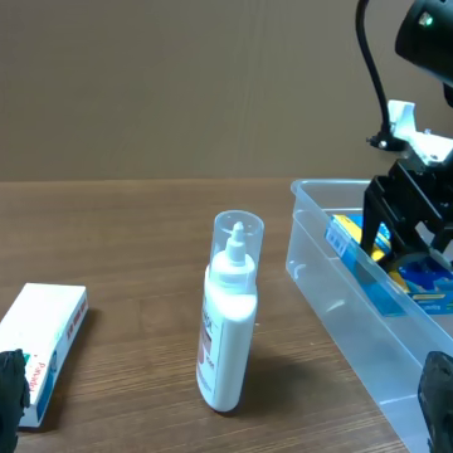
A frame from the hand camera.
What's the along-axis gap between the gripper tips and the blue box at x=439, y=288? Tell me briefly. About 20.9 centimeters along the axis.
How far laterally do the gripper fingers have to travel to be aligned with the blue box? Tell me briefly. Best guess: 17.6 centimeters to the right.
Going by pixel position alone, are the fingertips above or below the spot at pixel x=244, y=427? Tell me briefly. The fingertips appear above the spot at pixel x=244, y=427 in the image.
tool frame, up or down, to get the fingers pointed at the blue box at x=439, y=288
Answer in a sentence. Go down.
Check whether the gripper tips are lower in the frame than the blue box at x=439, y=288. Yes.
